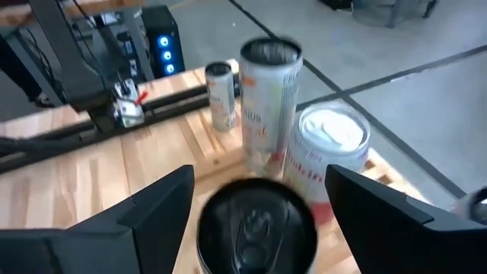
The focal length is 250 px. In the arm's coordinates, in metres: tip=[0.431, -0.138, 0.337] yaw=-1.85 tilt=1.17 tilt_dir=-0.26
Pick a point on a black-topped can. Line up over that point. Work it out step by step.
Black-topped can: pixel (257, 235)
Going straight down, the gripper lands at: (265, 197)
Error right in the image ≈ -0.004 m
Error up in the image ≈ -0.018 m
Image right, in the arm's axes = (cos(yaw), sin(yaw)) = (cos(-1.85), sin(-1.85)) = (-0.276, -0.961)
Image up, in the arm's axes = (-sin(yaw), cos(yaw)) = (0.961, -0.276)
Move = error right × image right + error up × image up = -0.004 × (-0.276, -0.961) + (-0.018) × (0.961, -0.276) = (-0.016, 0.009) m
New position = tip + move = (0.431, -0.138) + (-0.016, 0.009) = (0.415, -0.129) m
Length of the move = √((-0.016)² + 0.009²) = 0.018 m
Lined up to begin with (within 0.02 m)? 0.018 < 0.02, so yes
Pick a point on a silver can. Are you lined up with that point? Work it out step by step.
Silver can: pixel (218, 75)
Going straight down, the gripper lands at: (265, 197)
Error right in the image ≈ -0.065 m
Error up in the image ≈ 0.371 m
Image right, in the arm's axes = (cos(yaw), sin(yaw)) = (cos(-1.85), sin(-1.85)) = (-0.276, -0.961)
Image up, in the arm's axes = (-sin(yaw), cos(yaw)) = (0.961, -0.276)
Move = error right × image right + error up × image up = -0.065 × (-0.276, -0.961) + 0.371 × (0.961, -0.276) = (0.374, -0.040) m
New position = tip + move = (0.431, -0.138) + (0.374, -0.040) = (0.805, -0.178) m
Length of the move = √(0.374² + (-0.040)²) = 0.376 m
Lined up (within 0.02 m)? 0.376 ≥ 0.02, so no
